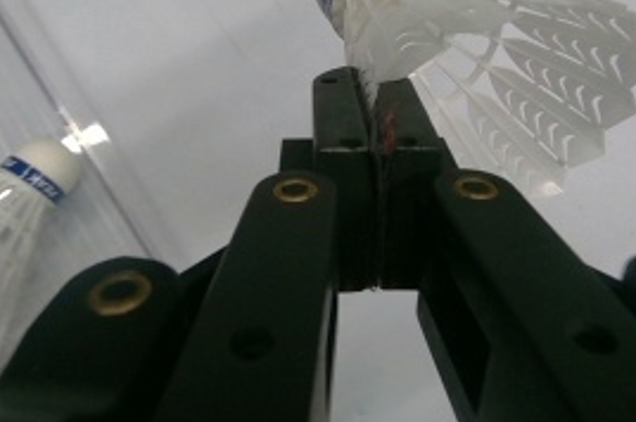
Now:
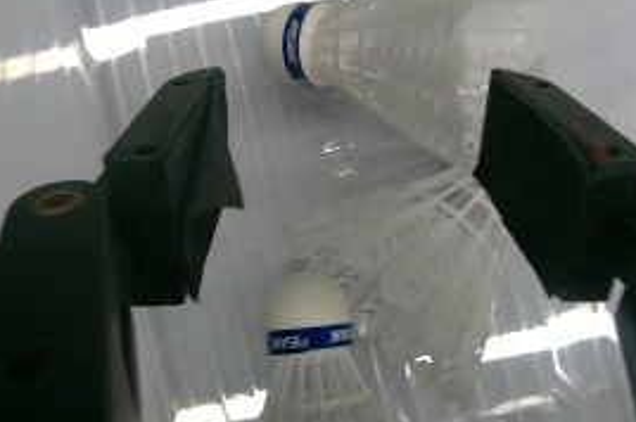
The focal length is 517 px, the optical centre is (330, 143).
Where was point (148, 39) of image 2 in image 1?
out of view
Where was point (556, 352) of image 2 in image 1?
hidden
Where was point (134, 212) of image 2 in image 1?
on the gripper
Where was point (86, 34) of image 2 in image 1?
out of view
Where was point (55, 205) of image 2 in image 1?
on the gripper
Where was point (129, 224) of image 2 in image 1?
on the gripper
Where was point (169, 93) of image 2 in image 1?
on the gripper
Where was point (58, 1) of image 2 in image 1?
out of view
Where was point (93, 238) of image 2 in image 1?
on the gripper
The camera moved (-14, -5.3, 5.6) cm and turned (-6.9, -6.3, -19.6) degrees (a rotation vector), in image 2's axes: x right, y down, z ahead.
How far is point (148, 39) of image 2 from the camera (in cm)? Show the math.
Same point in image 1: out of view, so can't triangulate
Depth by eye ≈ 18.0 cm
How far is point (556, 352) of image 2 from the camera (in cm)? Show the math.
Same point in image 1: hidden, so can't triangulate
Depth by eye ≈ 17.3 cm
